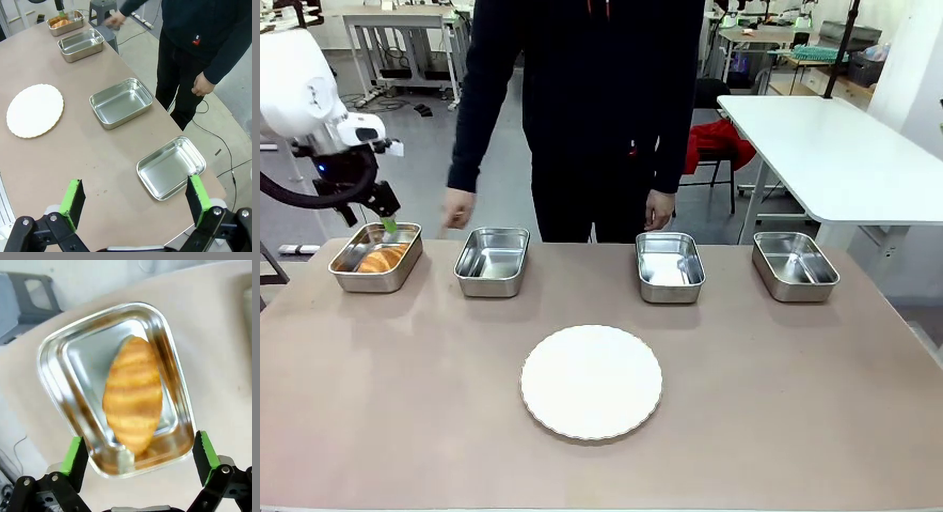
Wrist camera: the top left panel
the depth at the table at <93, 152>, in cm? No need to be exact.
57 cm
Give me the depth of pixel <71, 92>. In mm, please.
675 mm
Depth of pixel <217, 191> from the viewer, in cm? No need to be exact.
52 cm
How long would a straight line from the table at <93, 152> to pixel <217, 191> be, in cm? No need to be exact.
40 cm
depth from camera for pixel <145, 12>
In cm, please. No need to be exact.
256 cm
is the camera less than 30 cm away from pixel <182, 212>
no
